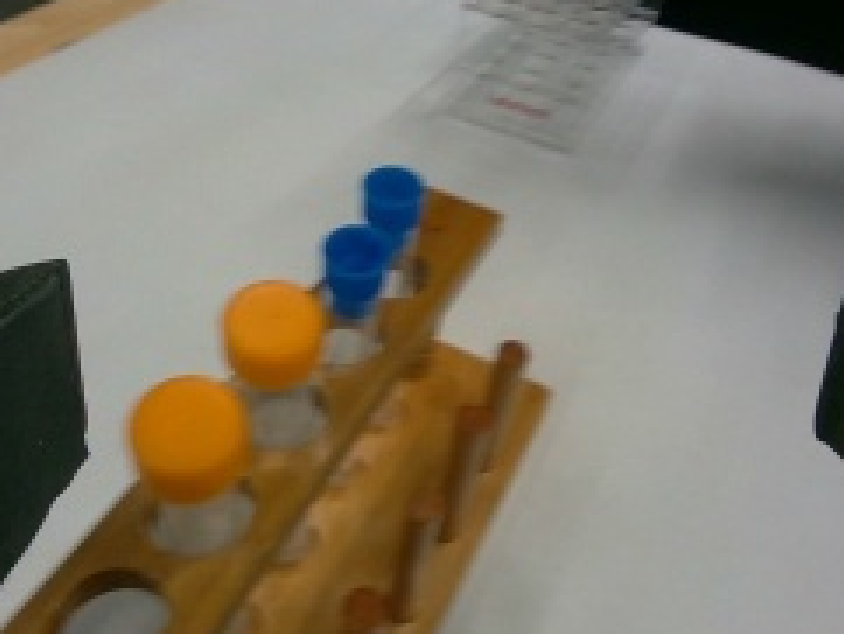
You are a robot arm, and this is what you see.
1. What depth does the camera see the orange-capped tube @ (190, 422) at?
around 13.2 centimetres
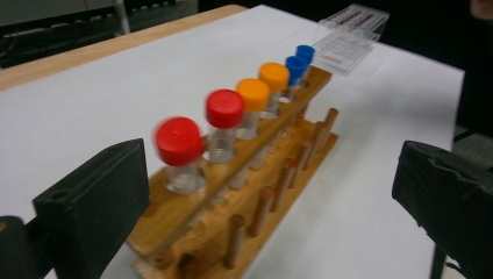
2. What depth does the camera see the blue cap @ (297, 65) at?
around 20.0 centimetres
